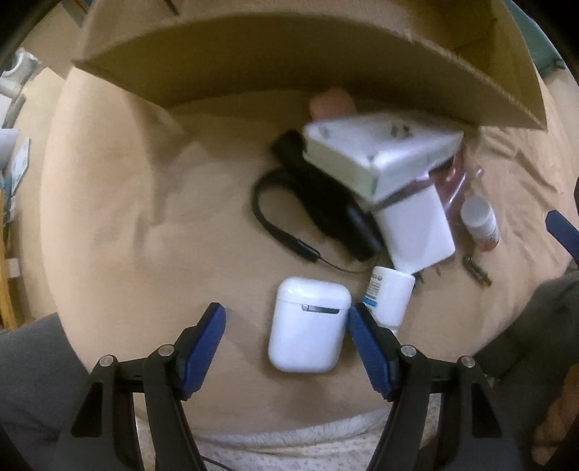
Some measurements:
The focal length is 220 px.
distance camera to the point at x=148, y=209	10.9 centimetres
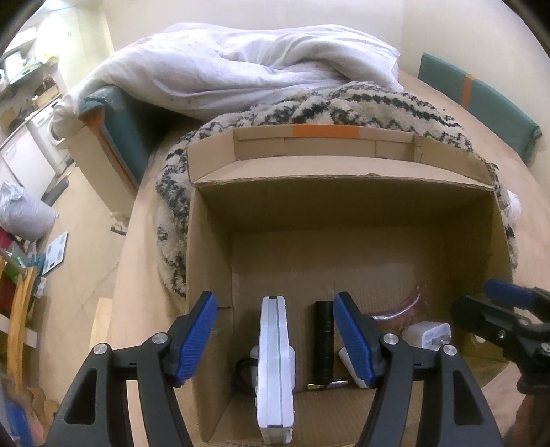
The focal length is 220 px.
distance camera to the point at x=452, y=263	20.6 centimetres
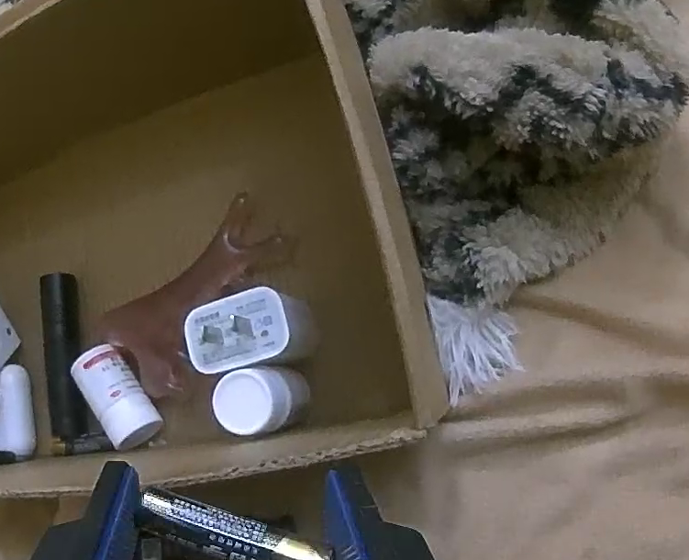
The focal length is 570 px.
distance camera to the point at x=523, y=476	19.6 centimetres
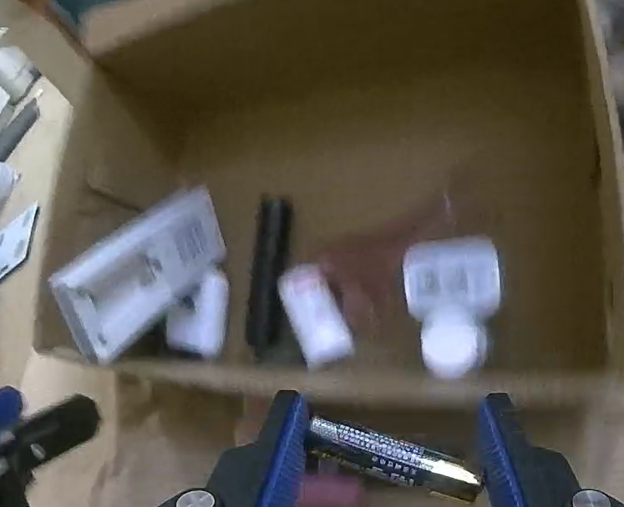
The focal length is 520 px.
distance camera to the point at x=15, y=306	134.5 centimetres
